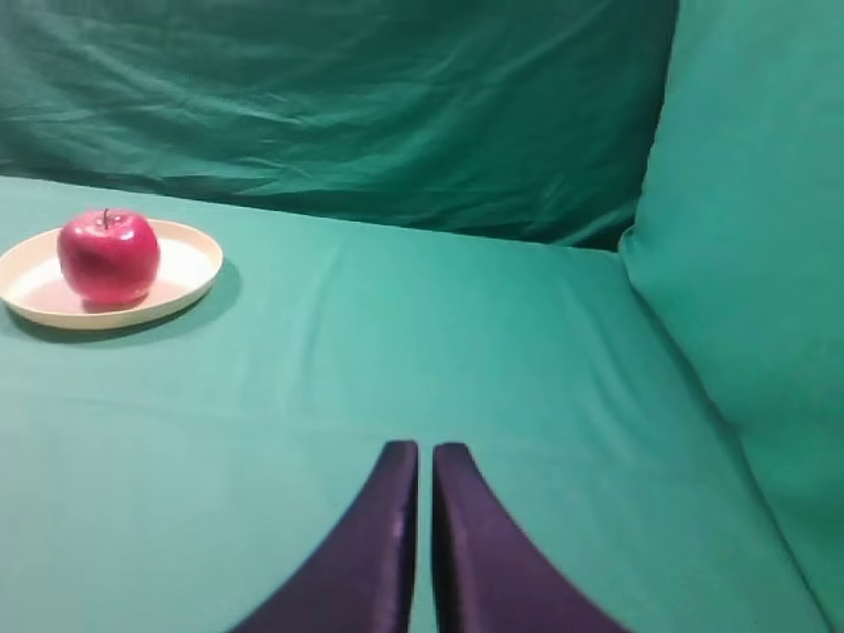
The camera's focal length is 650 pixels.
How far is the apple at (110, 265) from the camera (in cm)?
54.7
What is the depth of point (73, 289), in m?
0.548
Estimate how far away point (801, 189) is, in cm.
40.8
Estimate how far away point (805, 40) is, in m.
0.416
